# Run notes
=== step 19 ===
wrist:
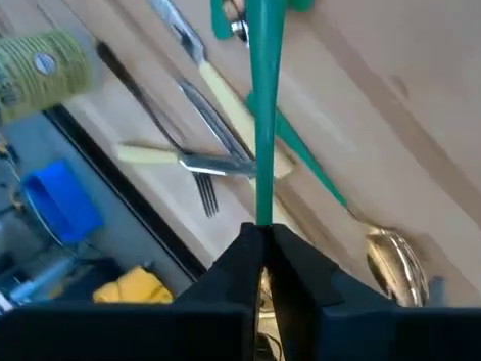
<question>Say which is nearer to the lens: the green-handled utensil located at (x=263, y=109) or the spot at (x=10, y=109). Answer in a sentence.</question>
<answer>Checking the green-handled utensil located at (x=263, y=109) against the spot at (x=10, y=109), the one with less depth is the green-handled utensil located at (x=263, y=109).</answer>
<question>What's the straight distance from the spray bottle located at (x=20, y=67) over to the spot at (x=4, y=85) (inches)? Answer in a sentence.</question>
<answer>The distance separating the spray bottle located at (x=20, y=67) and the spot at (x=4, y=85) is roughly 0.8 inches.</answer>
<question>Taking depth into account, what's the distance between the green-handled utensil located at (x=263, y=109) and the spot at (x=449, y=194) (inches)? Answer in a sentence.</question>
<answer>The 3D distance between the green-handled utensil located at (x=263, y=109) and the spot at (x=449, y=194) comes to 7.0 inches.</answer>
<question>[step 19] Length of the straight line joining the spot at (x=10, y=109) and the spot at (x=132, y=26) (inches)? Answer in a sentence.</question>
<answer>The 3D distance between the spot at (x=10, y=109) and the spot at (x=132, y=26) comes to 5.3 inches.</answer>
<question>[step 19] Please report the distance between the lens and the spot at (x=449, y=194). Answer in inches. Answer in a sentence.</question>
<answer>Along the camera's viewing axis, the spot at (x=449, y=194) is 8.6 inches out.</answer>
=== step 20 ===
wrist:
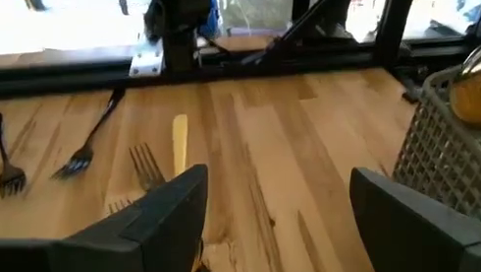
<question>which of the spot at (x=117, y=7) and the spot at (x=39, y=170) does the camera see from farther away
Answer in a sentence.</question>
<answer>Of the spot at (x=117, y=7) and the spot at (x=39, y=170), the one with the larger depth is the spot at (x=117, y=7).</answer>
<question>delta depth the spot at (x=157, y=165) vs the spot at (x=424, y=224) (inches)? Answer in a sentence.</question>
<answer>The difference in camera distance, the spot at (x=157, y=165) minus the spot at (x=424, y=224), is 13.0 inches.</answer>
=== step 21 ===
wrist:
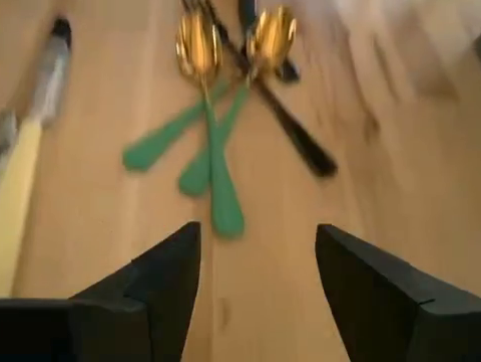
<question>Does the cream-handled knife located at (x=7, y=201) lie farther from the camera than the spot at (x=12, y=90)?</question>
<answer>no</answer>
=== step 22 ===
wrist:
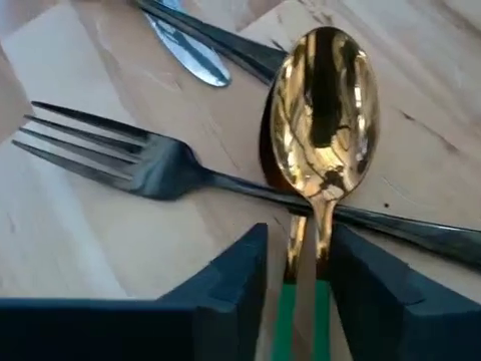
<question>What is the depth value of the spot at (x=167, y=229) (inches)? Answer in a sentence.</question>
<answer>The spot at (x=167, y=229) appears at a camera distance of 4.8 inches.</answer>
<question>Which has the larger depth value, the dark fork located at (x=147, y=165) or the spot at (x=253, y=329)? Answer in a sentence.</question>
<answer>Given the dark fork located at (x=147, y=165) and the spot at (x=253, y=329), the farther one from the lens is the dark fork located at (x=147, y=165).</answer>
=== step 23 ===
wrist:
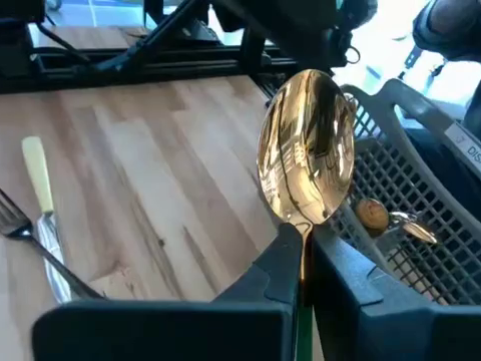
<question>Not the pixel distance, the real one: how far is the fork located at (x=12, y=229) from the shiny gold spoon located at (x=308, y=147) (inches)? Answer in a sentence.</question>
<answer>The real-world distance between the fork located at (x=12, y=229) and the shiny gold spoon located at (x=308, y=147) is approximately 13.3 inches.</answer>
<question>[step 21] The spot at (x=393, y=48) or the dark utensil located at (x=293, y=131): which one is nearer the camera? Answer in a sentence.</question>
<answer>Between the spot at (x=393, y=48) and the dark utensil located at (x=293, y=131), the one closer to the camera is the dark utensil located at (x=293, y=131).</answer>
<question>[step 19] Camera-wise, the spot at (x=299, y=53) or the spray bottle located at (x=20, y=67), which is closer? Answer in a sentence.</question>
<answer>Comparing the spot at (x=299, y=53) and the spray bottle located at (x=20, y=67), the smaller distance from the camera belongs to the spot at (x=299, y=53).</answer>
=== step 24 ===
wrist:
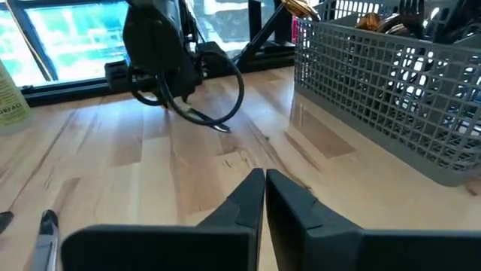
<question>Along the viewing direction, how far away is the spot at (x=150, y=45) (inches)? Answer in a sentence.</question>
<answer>As far as I can tell, the spot at (x=150, y=45) is 10.1 inches from the camera.</answer>
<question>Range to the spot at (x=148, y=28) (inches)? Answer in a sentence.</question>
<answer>The spot at (x=148, y=28) has a depth from the camera of 9.7 inches.</answer>
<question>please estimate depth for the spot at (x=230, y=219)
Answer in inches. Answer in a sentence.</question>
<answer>In camera coordinates, the spot at (x=230, y=219) has a depth of 2.4 inches.</answer>
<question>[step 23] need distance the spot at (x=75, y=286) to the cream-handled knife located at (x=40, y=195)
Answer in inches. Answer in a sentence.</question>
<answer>The distance of the spot at (x=75, y=286) from the cream-handled knife located at (x=40, y=195) is about 4.5 inches.</answer>
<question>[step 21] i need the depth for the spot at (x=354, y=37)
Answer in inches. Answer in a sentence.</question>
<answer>The camera's distance to the spot at (x=354, y=37) comes out to 12.7 inches.</answer>
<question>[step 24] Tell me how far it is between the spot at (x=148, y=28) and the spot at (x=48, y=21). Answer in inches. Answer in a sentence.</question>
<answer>The real-world distance between the spot at (x=148, y=28) and the spot at (x=48, y=21) is approximately 122.6 inches.</answer>
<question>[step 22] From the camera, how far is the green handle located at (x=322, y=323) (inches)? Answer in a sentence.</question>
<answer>The distance between the lens and the green handle located at (x=322, y=323) is 3.5 inches.</answer>
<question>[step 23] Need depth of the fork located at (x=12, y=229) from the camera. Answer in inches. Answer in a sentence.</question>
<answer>In camera coordinates, the fork located at (x=12, y=229) has a depth of 13.2 inches.</answer>
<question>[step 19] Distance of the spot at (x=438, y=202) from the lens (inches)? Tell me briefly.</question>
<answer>The depth of the spot at (x=438, y=202) is 8.8 inches.</answer>
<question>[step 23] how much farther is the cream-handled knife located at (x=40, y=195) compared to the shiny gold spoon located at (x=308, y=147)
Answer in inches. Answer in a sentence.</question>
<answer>The additional distance from the camera to the cream-handled knife located at (x=40, y=195), beyond the shiny gold spoon located at (x=308, y=147), is 10.2 inches.</answer>
